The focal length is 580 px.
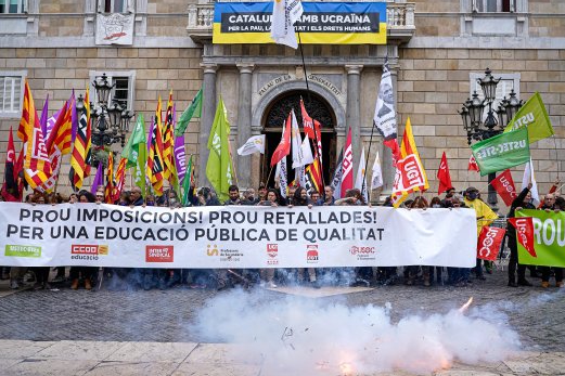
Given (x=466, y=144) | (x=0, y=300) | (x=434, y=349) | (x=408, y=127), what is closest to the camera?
(x=434, y=349)

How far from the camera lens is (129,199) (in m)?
10.8

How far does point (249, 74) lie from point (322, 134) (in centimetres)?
322

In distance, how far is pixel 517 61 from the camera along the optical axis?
754 inches

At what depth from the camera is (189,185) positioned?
12056 mm

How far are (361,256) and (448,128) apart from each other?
34.3ft

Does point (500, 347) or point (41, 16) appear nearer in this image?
point (500, 347)

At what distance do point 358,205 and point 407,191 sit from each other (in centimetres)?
102

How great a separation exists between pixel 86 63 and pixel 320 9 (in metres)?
8.26

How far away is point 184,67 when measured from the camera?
1986 centimetres

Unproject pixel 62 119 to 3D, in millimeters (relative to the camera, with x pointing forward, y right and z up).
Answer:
(10817, -4075, 1265)

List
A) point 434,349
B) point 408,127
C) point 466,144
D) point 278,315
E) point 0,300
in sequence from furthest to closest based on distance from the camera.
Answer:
point 466,144 → point 408,127 → point 0,300 → point 278,315 → point 434,349

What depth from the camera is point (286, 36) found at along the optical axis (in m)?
12.0

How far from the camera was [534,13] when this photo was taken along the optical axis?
755 inches

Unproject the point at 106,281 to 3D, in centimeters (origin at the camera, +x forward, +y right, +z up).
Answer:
(1080, -325, -173)

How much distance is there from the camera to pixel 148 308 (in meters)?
8.60

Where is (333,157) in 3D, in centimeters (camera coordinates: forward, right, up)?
(1958, 172, 102)

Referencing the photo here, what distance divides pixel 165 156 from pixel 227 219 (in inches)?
123

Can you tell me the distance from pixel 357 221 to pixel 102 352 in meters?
5.18

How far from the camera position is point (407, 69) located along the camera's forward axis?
19.3 meters

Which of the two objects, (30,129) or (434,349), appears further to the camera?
(30,129)

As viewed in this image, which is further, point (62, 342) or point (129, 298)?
point (129, 298)

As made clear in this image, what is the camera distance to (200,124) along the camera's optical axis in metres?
19.5
